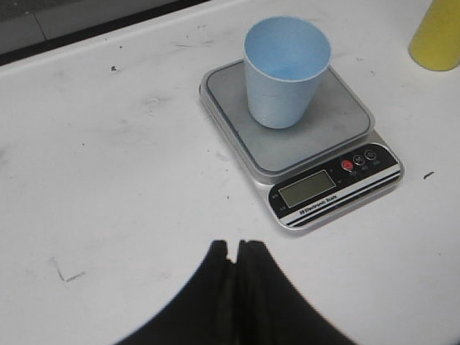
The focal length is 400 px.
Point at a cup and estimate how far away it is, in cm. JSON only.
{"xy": [286, 49], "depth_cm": 38.4}
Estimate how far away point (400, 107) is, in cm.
47.8
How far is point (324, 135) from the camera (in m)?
0.41
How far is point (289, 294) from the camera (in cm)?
8.9
